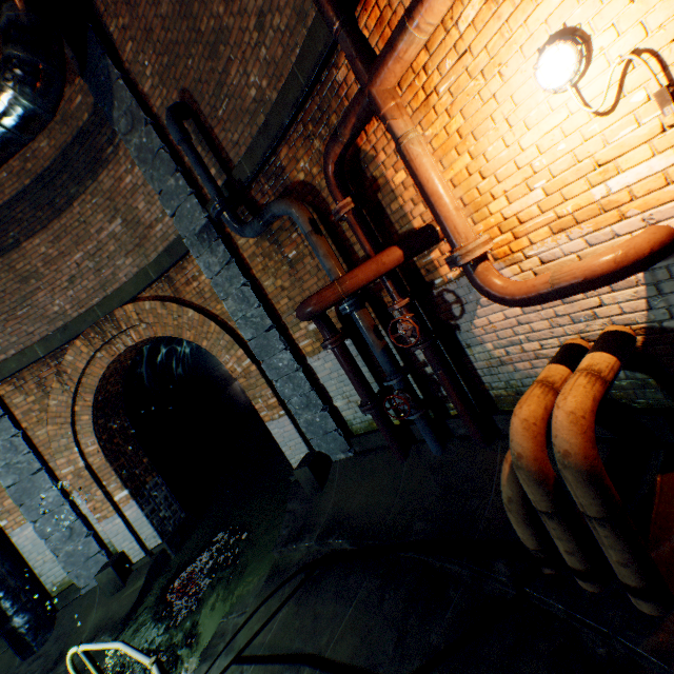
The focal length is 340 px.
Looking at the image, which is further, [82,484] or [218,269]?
[82,484]

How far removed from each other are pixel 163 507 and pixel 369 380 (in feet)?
18.6

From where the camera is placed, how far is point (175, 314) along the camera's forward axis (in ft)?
19.5

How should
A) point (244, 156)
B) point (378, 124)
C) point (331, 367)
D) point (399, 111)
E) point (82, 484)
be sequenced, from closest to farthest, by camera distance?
1. point (399, 111)
2. point (378, 124)
3. point (244, 156)
4. point (331, 367)
5. point (82, 484)

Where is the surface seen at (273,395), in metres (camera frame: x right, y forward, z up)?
(-1.09, 5.77, -1.00)

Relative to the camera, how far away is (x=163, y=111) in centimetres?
496

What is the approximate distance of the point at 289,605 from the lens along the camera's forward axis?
3834 millimetres

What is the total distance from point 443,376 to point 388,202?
6.36 feet

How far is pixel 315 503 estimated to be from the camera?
521cm

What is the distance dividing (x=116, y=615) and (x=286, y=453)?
147 inches

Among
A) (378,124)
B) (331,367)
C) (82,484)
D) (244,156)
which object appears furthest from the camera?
(82,484)

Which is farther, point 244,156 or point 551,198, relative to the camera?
point 244,156

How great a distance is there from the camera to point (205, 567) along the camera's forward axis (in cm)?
614

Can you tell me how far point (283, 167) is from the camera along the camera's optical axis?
4230 mm

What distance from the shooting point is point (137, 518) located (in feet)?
22.1

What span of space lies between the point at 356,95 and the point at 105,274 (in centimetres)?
568

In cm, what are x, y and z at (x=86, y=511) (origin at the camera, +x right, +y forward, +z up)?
(-487, 656, -339)

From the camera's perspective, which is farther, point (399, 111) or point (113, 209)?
point (113, 209)

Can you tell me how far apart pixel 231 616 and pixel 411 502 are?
2753 mm

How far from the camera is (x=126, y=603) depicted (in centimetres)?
571

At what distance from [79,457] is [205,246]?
4.84 m

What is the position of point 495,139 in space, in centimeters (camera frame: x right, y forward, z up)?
(118, 251, 147)

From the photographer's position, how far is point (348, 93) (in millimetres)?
3248
